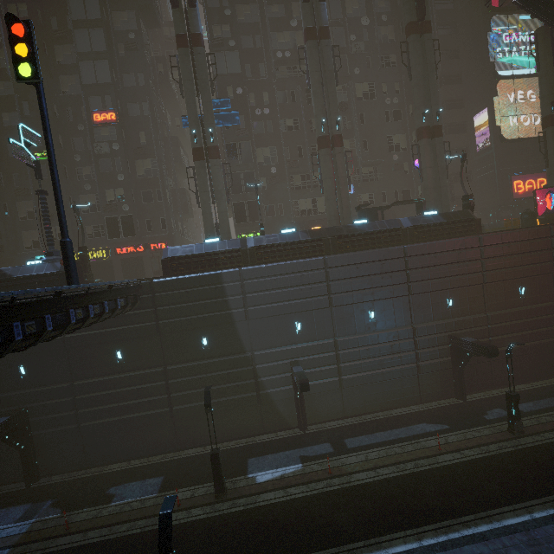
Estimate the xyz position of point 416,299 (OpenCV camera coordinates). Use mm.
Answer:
(10433, 1712, 20672)

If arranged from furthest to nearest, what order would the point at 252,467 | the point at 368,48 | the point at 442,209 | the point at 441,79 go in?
1. the point at 441,79
2. the point at 368,48
3. the point at 442,209
4. the point at 252,467

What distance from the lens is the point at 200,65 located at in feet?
73.9

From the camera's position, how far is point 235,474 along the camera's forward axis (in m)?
16.2

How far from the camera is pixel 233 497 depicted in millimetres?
14609

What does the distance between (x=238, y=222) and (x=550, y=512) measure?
91.0 ft

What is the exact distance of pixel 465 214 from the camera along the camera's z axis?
21562mm

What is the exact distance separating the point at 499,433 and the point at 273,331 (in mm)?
14964

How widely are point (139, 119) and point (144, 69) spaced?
508cm

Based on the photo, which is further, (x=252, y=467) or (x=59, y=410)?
(x=59, y=410)

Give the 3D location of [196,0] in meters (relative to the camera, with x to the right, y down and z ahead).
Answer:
(-6.47, -22.11, 22.14)

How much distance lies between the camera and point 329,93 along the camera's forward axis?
23.7 m

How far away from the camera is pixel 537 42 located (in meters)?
25.8

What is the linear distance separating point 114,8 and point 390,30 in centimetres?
2946

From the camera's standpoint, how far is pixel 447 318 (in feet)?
69.6

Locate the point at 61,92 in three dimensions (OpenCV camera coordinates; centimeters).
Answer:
(-2177, -1870, 2803)

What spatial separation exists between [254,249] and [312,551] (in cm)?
1588

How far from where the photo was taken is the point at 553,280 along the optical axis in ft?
71.5

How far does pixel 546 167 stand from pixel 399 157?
1321 cm

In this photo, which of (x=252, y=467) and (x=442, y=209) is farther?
(x=442, y=209)

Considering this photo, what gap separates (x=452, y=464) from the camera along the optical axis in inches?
584

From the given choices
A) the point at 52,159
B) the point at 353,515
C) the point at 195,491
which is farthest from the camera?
the point at 195,491

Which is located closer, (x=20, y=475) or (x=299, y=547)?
(x=299, y=547)
